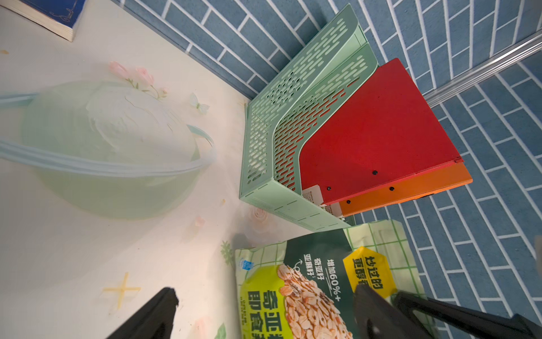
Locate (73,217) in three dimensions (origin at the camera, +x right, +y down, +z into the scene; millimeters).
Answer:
(-204, 35, 201)

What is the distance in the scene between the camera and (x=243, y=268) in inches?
11.15

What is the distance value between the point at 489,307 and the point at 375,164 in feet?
1.546

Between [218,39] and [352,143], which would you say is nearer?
[352,143]

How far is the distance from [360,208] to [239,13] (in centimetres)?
46.0

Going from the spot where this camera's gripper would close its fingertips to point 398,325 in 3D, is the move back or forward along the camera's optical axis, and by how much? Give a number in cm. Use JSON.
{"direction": "back", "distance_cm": 3.1}

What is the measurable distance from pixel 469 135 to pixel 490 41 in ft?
0.710

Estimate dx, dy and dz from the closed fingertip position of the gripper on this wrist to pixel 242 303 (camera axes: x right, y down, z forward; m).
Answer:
(-0.031, 0.110, 0.173)

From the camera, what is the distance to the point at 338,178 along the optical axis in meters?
0.384

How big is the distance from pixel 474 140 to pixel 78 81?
2.899ft

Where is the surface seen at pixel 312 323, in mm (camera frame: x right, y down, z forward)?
(51, 141, 202)

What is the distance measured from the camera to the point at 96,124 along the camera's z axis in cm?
24.4

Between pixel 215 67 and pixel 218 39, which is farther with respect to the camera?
pixel 215 67

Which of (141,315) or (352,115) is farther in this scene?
(352,115)

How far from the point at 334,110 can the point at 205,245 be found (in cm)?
32.9

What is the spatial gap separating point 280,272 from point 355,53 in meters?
0.413

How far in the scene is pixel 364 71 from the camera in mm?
356

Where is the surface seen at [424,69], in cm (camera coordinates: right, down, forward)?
(44.8, -29.3, 53.2)

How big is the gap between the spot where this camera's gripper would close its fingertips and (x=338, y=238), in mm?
137

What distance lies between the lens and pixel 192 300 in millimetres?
253

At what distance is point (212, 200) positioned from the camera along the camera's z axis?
1.070 feet

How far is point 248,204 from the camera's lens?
382mm

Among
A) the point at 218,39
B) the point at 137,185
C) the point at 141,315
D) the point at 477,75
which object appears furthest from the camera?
the point at 477,75

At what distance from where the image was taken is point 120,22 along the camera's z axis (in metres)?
0.323

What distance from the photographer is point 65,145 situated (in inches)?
8.51

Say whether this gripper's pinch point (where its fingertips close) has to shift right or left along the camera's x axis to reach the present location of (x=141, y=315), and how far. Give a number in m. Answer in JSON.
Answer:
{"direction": "left", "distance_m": 0.048}

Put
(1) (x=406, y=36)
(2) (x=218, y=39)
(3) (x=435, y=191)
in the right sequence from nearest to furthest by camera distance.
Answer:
(3) (x=435, y=191)
(2) (x=218, y=39)
(1) (x=406, y=36)
